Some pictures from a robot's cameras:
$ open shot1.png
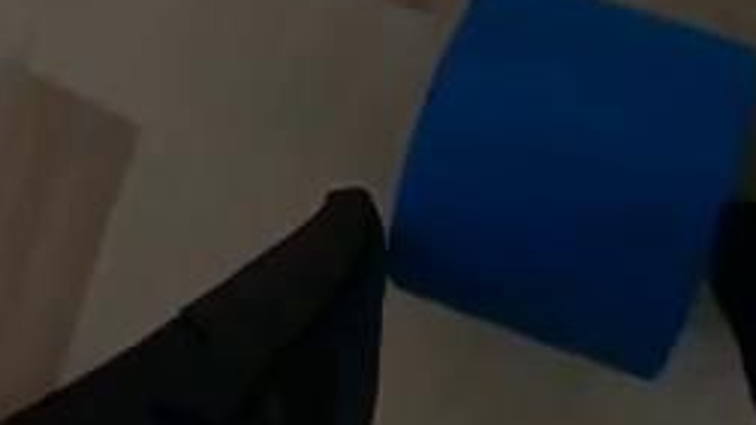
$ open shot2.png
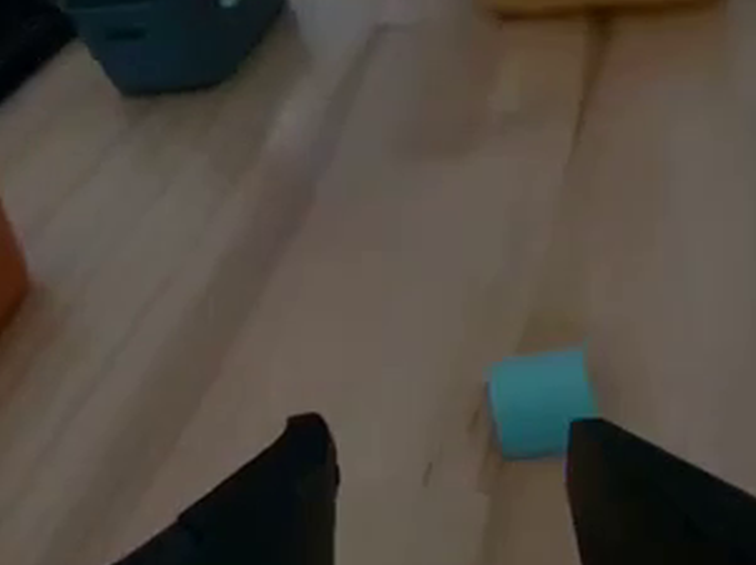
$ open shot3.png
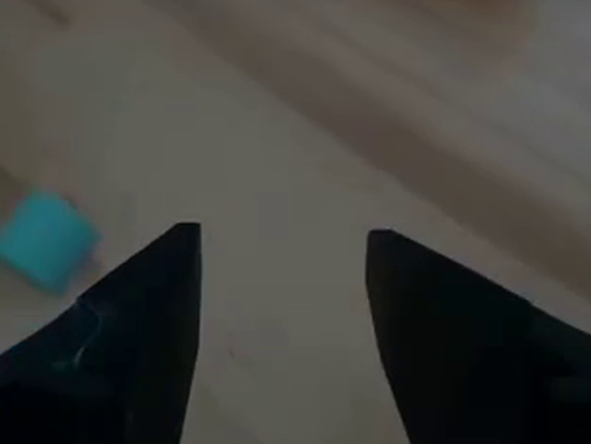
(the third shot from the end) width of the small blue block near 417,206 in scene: 2.8 centimetres
